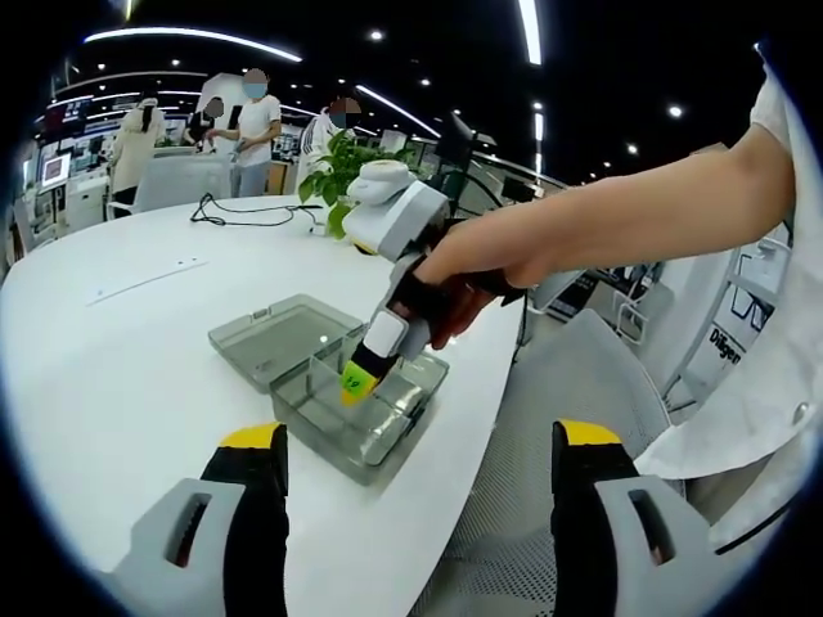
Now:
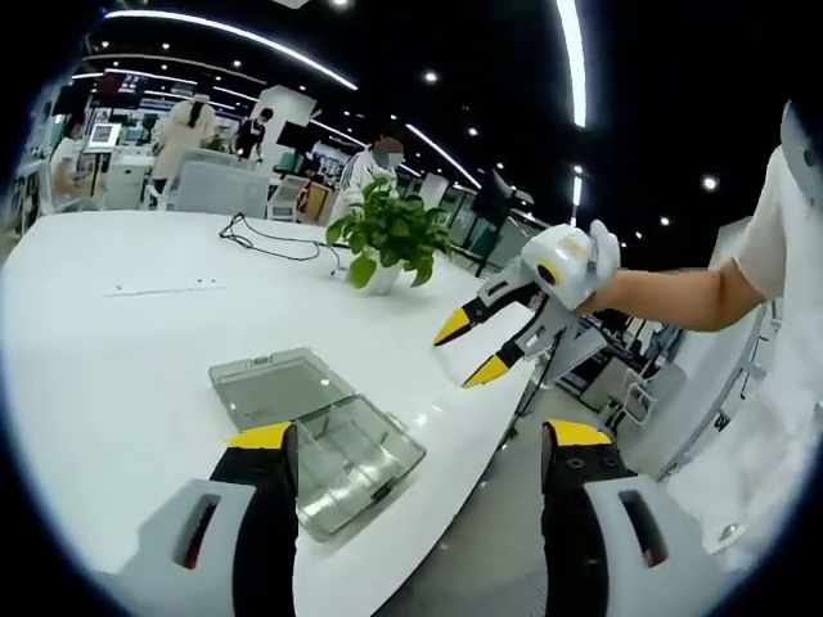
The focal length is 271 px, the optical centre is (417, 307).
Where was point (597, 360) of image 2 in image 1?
[582, 285]
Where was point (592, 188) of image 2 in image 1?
[553, 122]
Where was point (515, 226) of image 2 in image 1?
[479, 169]
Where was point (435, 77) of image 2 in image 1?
[380, 35]
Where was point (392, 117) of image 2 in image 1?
[341, 81]
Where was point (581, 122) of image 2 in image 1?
[536, 59]
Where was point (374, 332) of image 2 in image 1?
[366, 273]
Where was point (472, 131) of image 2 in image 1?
[424, 82]
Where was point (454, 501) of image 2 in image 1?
[487, 418]
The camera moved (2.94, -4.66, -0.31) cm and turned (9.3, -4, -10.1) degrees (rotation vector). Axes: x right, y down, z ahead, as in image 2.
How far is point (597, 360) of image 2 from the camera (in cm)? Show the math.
Same point in image 1: (582, 285)
Lens distortion: too large to triangulate
Depth: about 259.8 cm
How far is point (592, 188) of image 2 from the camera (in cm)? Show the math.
Same point in image 1: (553, 122)
Lens distortion: too large to triangulate
Depth: about 361.2 cm
